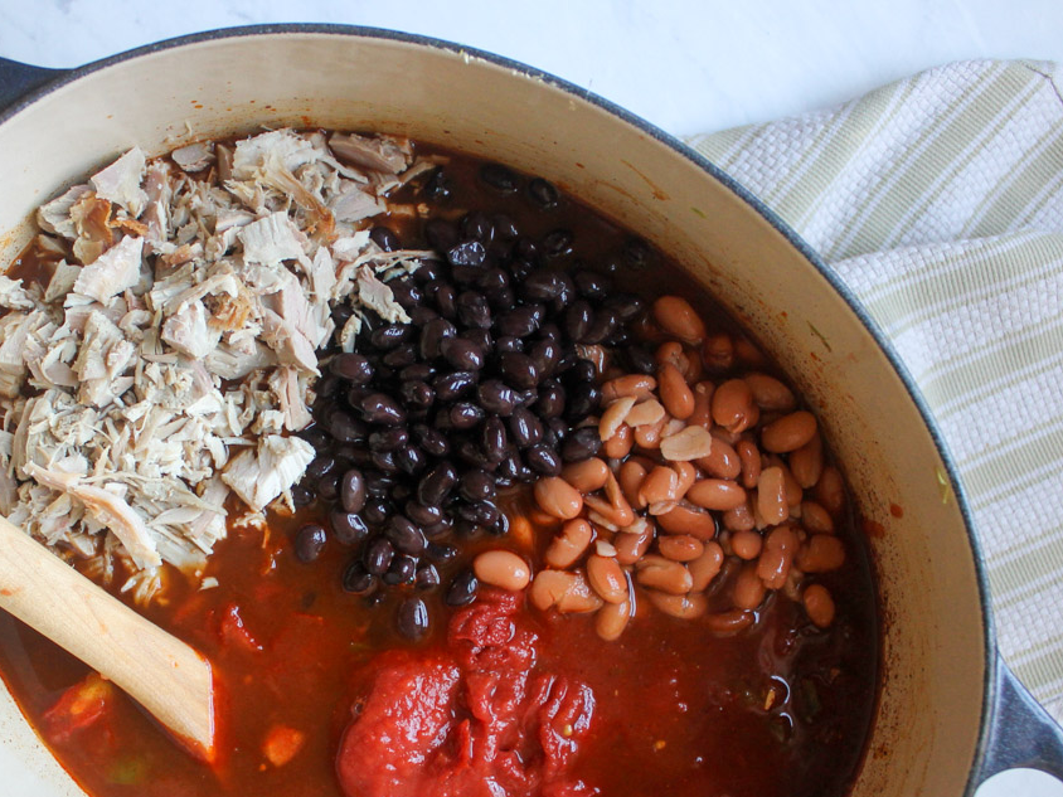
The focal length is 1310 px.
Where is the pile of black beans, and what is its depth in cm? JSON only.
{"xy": [457, 395], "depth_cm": 36.2}
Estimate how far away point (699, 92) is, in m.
0.409
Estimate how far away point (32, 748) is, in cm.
37.7
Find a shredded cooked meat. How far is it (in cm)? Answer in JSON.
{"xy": [176, 343], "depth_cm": 35.5}
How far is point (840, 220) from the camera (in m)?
0.396
